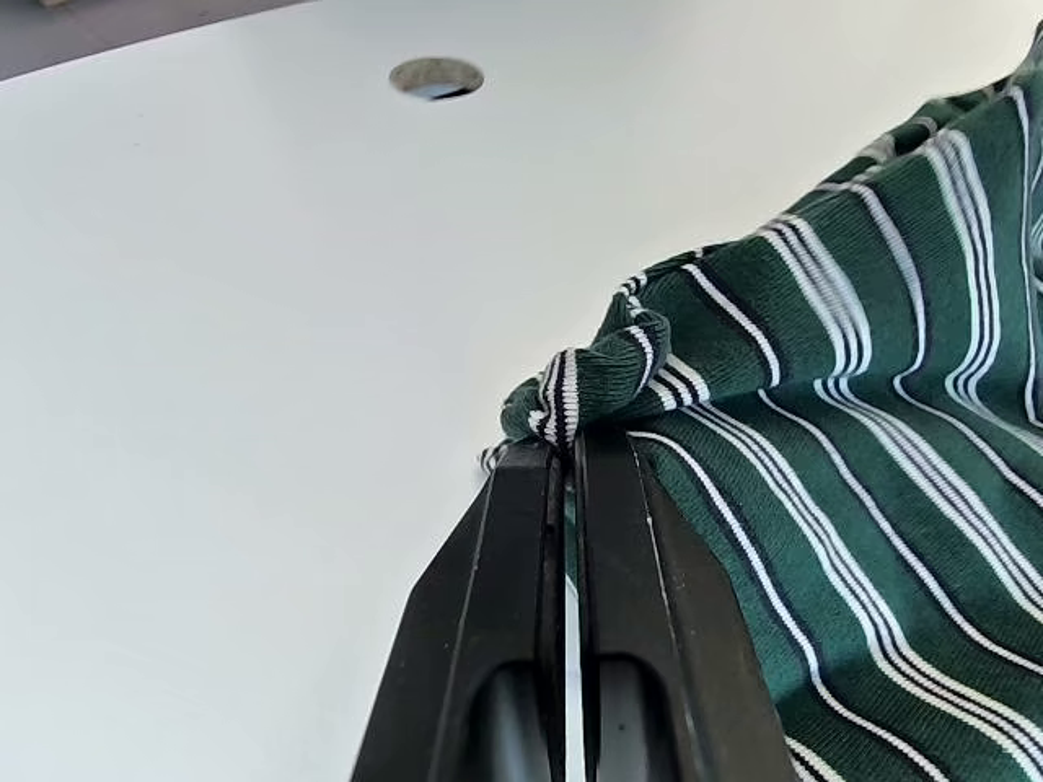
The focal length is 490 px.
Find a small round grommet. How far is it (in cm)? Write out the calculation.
Pixel: (435, 75)
Edges: (388, 79), (484, 79)
Apparent span = 484 - 388 = 96 px
Physical span ≈ 6.0 cm
Distance from the camera = focal length · physical span / apparent span = 490 · 6.0 / 96 = 30.6 cm
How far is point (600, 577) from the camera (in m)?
0.059
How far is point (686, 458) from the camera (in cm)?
10.4
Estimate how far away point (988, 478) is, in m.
0.129
